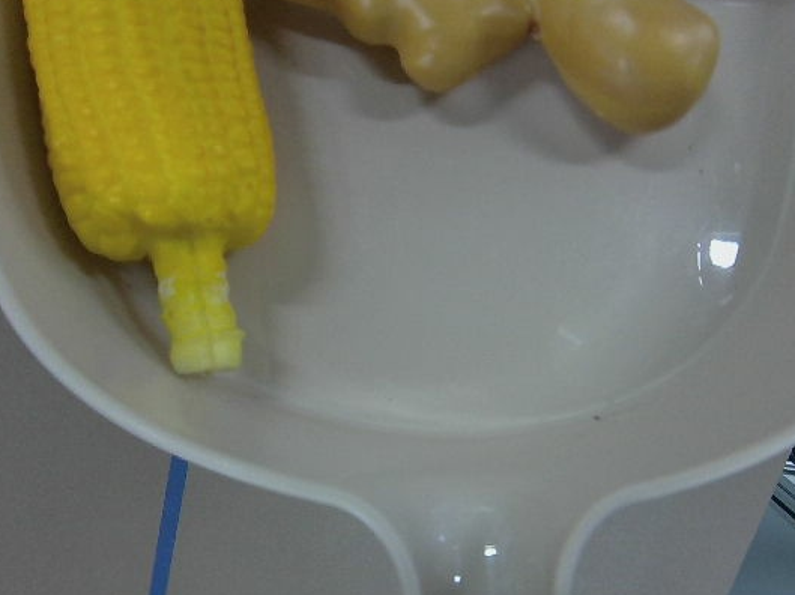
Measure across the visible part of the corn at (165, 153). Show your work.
Actual span: about 4.9 cm
Edges: (53, 173), (270, 135)
Span in pixels = sqrt((270 - 53)^2 + (173 - 135)^2) = 220 px
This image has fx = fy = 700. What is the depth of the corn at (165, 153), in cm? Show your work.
Depth = focal length * actual span / span in pixels = 700 * 4.9 / 220 = 15.6 cm
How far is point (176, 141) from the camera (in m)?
0.158
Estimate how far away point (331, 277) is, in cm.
19.2
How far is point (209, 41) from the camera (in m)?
0.169
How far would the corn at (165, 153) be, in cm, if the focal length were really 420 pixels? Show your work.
Depth = focal length * actual span / span in pixels = 420 * 4.9 / 220 = 9.4 cm
